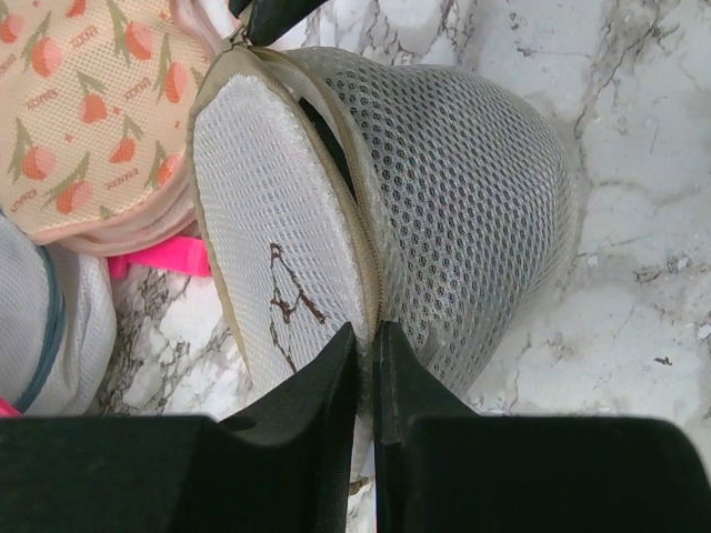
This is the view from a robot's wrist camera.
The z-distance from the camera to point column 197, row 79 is 332 millimetres.
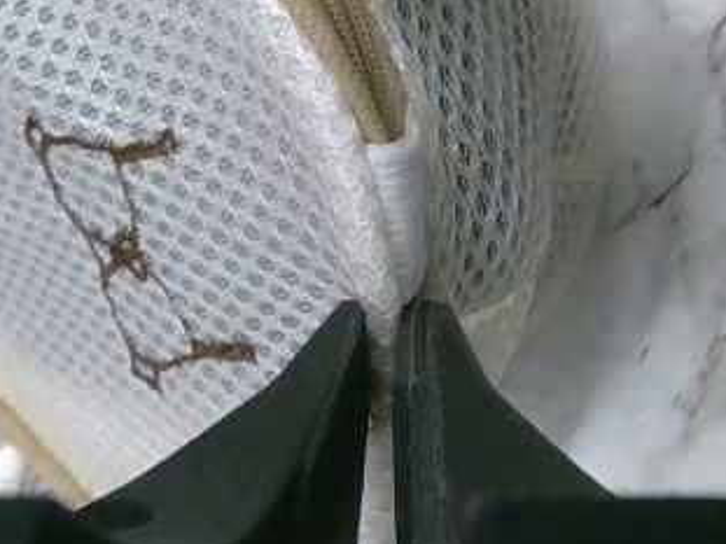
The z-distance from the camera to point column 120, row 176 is 162 millimetres.
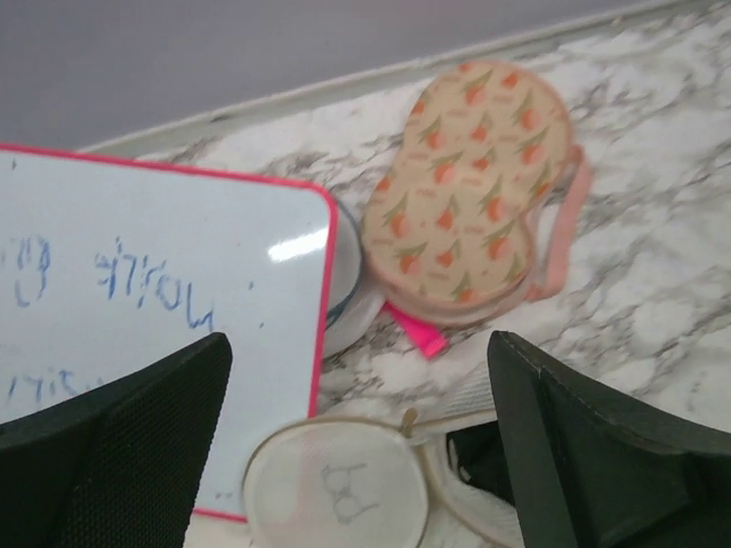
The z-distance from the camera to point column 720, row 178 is 533 millimetres.
